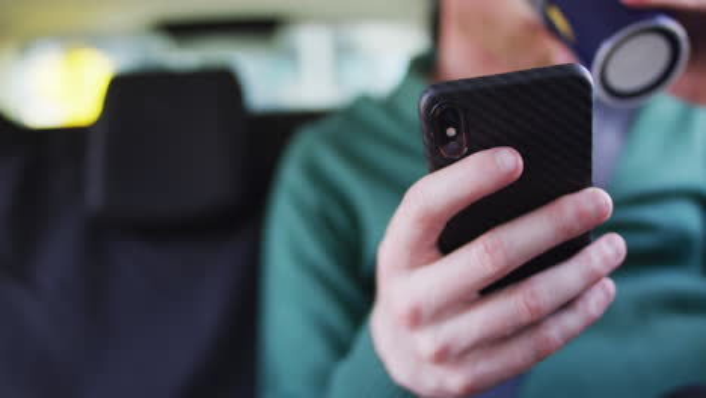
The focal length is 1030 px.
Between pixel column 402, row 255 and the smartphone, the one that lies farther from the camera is pixel column 402, row 255.
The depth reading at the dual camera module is 0.47 m.
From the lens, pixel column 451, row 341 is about 0.54 m away.
